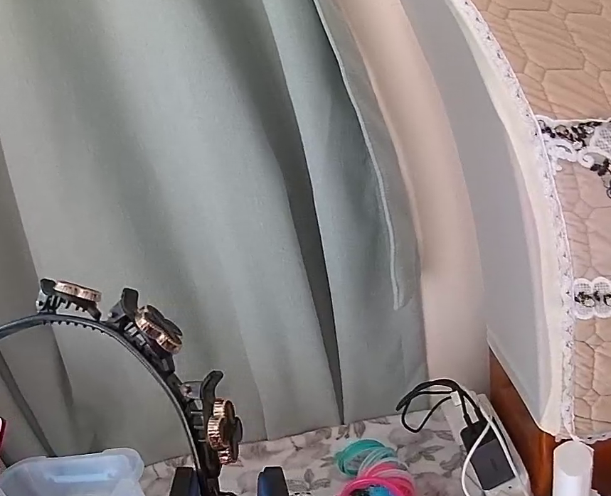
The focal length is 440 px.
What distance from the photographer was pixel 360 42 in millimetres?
481

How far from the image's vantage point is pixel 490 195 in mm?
414

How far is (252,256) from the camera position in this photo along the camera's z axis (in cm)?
47.7

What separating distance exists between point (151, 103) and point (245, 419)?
426 millimetres

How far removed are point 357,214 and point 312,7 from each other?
0.766ft

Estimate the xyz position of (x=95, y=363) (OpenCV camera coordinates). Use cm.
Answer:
(-27.9, 14.7, 52.0)

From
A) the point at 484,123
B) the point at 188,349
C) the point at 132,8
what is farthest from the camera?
the point at 188,349

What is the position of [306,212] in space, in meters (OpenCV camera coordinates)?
(0.001, -0.040, 0.492)

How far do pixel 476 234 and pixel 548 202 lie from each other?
15.6 cm

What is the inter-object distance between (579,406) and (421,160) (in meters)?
0.321

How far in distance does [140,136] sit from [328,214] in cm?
22.6

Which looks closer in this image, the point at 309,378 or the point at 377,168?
the point at 377,168

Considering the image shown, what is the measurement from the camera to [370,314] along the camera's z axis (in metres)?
0.518

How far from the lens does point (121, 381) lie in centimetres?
53.1

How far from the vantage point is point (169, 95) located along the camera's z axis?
438 mm

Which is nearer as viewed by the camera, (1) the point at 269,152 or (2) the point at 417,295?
(1) the point at 269,152

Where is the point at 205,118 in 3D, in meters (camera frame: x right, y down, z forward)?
(-0.097, -0.139, 0.437)

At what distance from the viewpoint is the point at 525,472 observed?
372 millimetres

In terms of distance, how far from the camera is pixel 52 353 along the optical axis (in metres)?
0.518

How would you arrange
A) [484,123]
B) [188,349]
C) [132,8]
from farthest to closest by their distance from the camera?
[188,349] > [132,8] > [484,123]

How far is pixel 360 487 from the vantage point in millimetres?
378

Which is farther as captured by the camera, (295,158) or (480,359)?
(480,359)

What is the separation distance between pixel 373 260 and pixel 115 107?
1.114ft
